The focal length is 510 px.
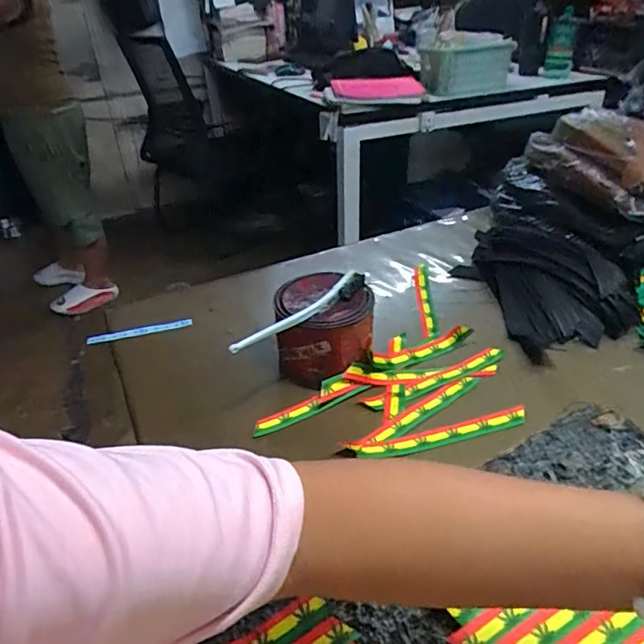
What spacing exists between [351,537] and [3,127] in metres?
2.113

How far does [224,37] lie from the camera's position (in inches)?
91.22

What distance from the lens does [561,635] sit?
33.3 cm

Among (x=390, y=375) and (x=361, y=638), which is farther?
(x=390, y=375)

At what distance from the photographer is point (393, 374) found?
554 millimetres

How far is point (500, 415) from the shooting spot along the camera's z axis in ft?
1.673

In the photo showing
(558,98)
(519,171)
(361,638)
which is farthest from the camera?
(558,98)

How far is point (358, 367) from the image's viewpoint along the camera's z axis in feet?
1.761

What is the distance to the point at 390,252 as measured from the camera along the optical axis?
0.829 m

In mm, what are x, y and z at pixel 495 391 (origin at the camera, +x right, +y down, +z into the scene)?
(181, 73, 537)

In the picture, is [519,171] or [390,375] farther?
[519,171]

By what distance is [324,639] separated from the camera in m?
0.335

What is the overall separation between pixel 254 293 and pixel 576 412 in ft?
1.425

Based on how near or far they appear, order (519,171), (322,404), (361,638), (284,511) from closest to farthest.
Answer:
(284,511)
(361,638)
(322,404)
(519,171)

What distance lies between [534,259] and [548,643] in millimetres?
467

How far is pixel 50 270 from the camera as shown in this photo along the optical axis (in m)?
2.471

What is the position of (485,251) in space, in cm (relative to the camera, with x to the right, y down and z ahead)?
(23.3, -10.0, 73.4)

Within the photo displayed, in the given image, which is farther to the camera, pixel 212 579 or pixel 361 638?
pixel 361 638

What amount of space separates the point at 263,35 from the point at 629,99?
1.887 meters

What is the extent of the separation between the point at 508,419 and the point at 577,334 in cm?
16.6

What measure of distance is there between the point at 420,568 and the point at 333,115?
1358 mm

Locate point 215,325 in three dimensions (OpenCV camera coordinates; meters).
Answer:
(-0.143, 0.005, 0.692)

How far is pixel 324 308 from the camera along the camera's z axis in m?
0.524
